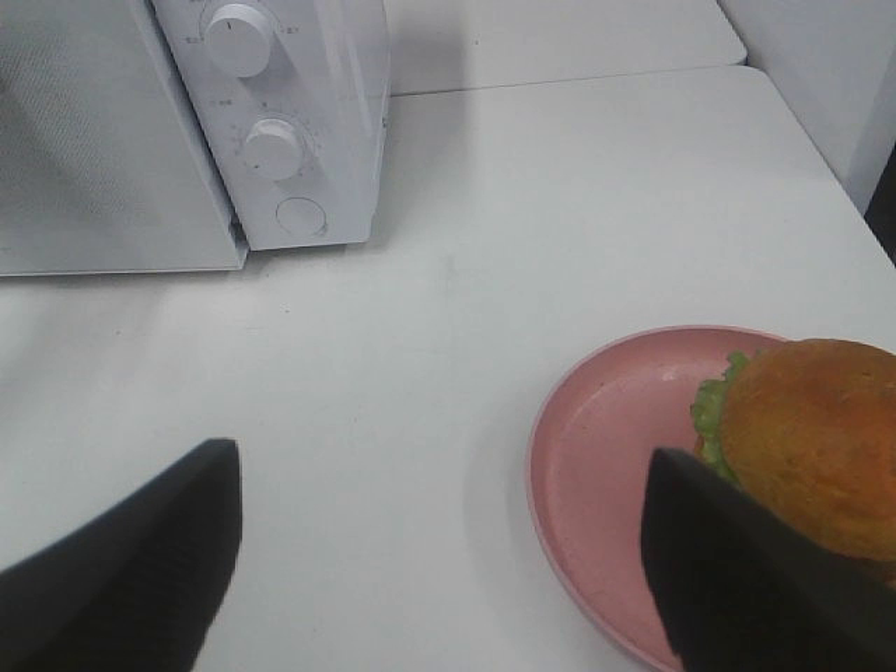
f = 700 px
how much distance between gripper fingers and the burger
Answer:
From the fingertips, the distance to the burger comes to 245 mm.
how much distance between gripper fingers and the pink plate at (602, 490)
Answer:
From the fingertips, the distance to the pink plate comes to 283 mm.
